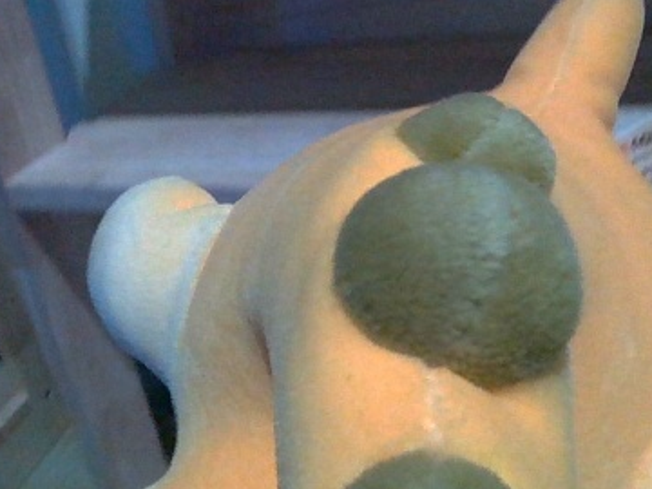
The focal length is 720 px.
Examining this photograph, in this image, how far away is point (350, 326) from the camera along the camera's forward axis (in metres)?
0.065

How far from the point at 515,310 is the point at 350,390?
0.052ft

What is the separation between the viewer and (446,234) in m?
0.061

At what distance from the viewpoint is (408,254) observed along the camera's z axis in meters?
0.061

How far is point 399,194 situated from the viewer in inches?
2.55

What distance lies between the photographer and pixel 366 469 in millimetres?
61

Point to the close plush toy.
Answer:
[649,305]

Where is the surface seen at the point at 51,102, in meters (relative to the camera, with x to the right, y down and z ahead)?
(-0.171, -0.089, 0.445)

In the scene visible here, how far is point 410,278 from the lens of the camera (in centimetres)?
6.1

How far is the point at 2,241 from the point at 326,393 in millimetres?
423

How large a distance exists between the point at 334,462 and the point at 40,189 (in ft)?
1.310

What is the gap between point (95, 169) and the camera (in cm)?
42.7

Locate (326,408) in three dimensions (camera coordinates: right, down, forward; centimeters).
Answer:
(0.0, 1.5, 6.4)

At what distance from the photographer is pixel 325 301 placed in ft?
0.222
